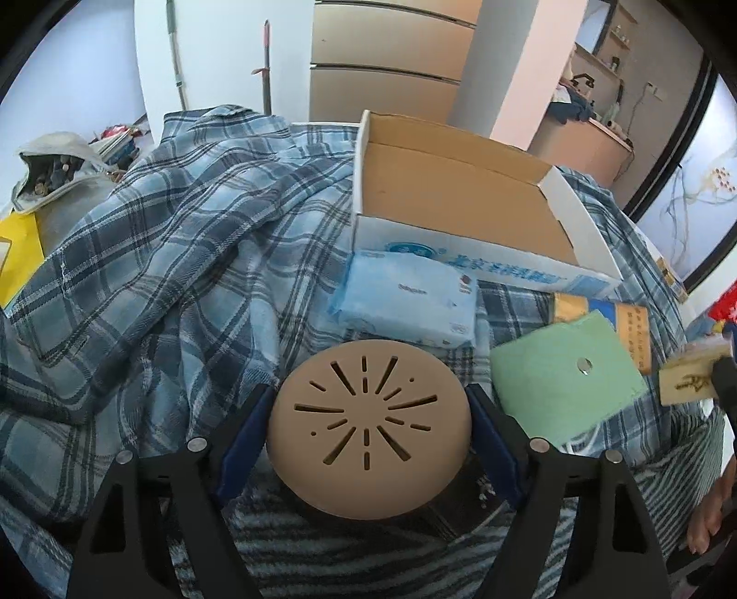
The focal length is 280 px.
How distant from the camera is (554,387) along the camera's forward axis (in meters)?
0.130

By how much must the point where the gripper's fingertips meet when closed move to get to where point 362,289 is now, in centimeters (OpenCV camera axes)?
(-0.3, -4.6, 1.5)

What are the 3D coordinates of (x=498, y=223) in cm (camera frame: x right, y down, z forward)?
(12.0, -8.0, 23.3)

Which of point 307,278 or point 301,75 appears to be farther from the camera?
point 301,75

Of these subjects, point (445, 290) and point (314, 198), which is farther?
point (314, 198)

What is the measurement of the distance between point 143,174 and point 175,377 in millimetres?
171

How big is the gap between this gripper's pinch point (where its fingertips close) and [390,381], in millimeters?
25

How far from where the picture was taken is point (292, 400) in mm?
104

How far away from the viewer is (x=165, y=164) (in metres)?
0.176

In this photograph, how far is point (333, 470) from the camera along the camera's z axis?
0.081 m

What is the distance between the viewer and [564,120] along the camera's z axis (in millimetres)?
847

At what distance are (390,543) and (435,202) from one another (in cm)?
24.2

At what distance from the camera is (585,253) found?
22.4 cm

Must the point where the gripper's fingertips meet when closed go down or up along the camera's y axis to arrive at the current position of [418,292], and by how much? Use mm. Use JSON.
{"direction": "up", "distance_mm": 44}

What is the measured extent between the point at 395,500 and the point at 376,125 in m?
0.311

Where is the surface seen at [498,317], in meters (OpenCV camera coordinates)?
(0.089, 0.005, 0.180)

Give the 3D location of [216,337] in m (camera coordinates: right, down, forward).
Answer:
(-0.085, 0.015, 0.141)

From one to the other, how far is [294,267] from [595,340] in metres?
0.199

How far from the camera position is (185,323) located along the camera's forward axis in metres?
0.126

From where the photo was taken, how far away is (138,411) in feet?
0.304

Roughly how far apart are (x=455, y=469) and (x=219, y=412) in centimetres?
10.3

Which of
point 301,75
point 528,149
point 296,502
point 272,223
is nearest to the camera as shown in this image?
point 296,502

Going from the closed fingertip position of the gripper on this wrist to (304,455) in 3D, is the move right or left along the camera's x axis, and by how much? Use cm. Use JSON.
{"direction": "left", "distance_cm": 2.1}

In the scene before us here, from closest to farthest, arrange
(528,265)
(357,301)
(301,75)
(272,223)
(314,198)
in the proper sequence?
(357,301)
(528,265)
(272,223)
(314,198)
(301,75)

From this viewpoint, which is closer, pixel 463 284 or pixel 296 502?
pixel 296 502

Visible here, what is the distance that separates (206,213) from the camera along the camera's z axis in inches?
6.42

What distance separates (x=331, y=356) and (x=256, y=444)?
0.050m
